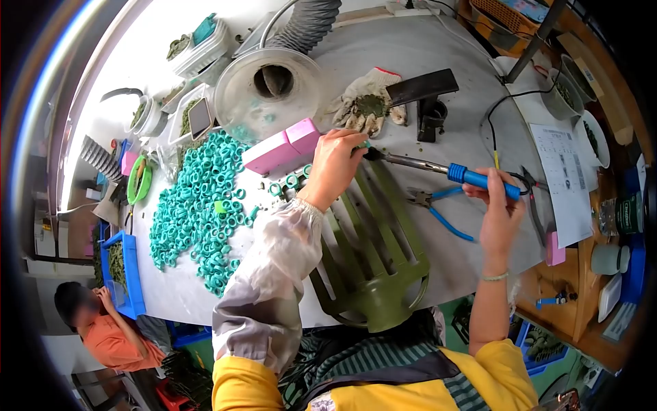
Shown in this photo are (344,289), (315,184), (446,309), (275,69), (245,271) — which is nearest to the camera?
(245,271)

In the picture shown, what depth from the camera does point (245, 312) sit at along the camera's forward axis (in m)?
0.243

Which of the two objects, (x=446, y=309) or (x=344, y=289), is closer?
(x=344, y=289)

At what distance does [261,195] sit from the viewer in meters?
0.451

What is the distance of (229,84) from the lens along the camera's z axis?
28.7 centimetres

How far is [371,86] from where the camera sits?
41.3 centimetres

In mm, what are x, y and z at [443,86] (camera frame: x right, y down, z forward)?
(189, -233, 293)

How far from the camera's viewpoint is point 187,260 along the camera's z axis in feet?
1.614

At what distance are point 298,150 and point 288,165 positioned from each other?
4.2 centimetres

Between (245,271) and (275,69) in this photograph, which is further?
(275,69)

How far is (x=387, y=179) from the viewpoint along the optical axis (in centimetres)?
37.9

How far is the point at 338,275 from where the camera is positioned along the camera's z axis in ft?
1.168

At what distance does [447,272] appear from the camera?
34.3cm

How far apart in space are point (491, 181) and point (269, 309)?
342 mm

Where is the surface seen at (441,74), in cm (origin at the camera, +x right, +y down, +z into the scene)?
(18.2, -24.8, 27.7)

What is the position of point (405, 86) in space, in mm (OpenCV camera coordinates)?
(124, -241, 327)

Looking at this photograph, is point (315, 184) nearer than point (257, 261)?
No

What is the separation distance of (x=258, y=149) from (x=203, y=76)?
478 millimetres

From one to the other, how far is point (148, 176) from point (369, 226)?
83.5 cm

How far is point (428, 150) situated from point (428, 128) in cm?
4.9

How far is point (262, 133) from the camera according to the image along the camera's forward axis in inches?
16.62

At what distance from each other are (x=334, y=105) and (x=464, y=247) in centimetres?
40.1

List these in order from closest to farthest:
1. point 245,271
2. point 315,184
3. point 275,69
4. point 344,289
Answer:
point 245,271 < point 315,184 < point 344,289 < point 275,69
